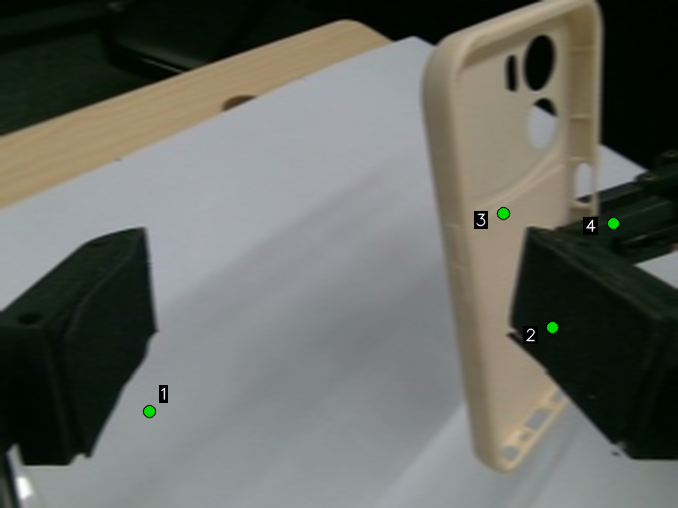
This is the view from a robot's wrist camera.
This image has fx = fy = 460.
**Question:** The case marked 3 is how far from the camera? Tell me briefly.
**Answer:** 16.9 cm from the camera.

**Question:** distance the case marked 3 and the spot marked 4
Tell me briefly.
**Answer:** ~5.0 cm

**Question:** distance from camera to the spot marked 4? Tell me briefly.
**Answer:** About 18.5 cm.

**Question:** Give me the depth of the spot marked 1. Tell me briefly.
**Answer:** The depth is 24.2 cm.

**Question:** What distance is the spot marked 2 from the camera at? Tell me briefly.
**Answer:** Depth: 9.0 cm.

